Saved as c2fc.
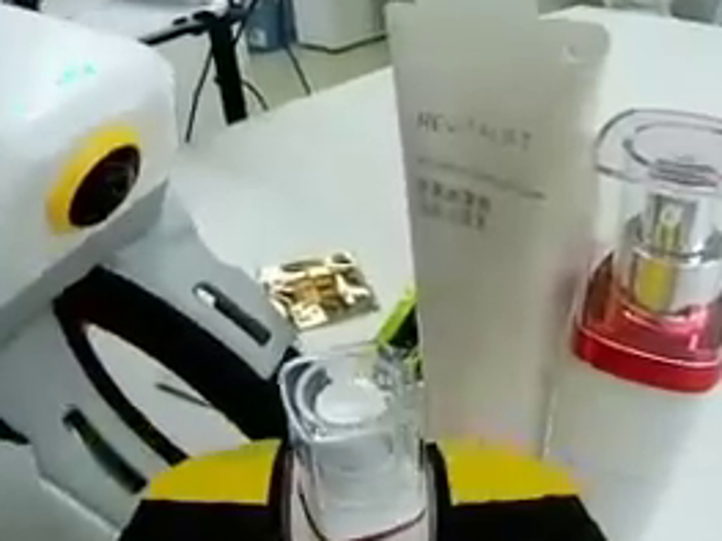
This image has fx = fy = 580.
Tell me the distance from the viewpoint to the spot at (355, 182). About 475 millimetres.
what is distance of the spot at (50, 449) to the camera Close to 127 millimetres.
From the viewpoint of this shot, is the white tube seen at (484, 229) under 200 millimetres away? yes
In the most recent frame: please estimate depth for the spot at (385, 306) Approximately 338 millimetres.
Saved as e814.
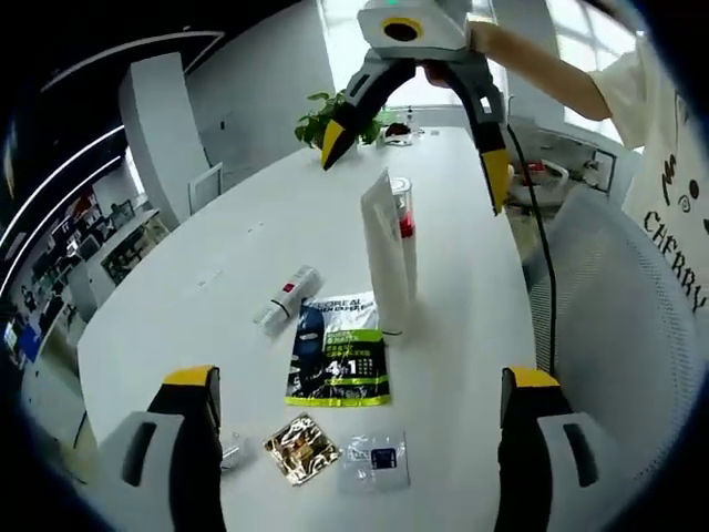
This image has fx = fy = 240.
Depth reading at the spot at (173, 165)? The spot at (173, 165) sits about 1836 millimetres away.
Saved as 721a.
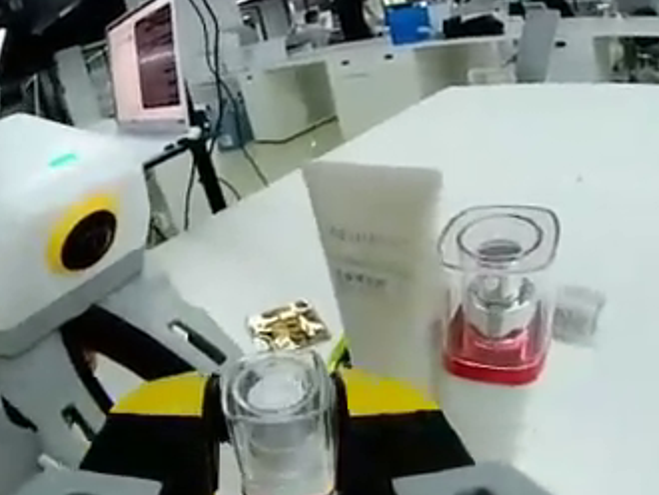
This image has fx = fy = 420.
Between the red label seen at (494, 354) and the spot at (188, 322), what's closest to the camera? Going with the red label seen at (494, 354).
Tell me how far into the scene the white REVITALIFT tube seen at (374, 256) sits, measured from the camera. Close to 154 millimetres.
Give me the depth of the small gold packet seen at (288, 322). The camera is 381 millimetres from the small gold packet seen at (288, 322).
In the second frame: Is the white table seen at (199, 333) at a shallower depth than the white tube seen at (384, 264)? no
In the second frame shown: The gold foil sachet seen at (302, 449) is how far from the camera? Its depth is about 175 millimetres.
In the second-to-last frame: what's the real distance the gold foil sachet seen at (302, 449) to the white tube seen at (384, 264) About 198 millimetres.
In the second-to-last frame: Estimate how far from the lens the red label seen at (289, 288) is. It's 326 millimetres away.
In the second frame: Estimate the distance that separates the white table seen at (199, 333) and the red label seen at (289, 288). I'd say 186 millimetres.
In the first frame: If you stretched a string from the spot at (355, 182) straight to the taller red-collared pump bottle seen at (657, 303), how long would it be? Around 380 millimetres, point to point.
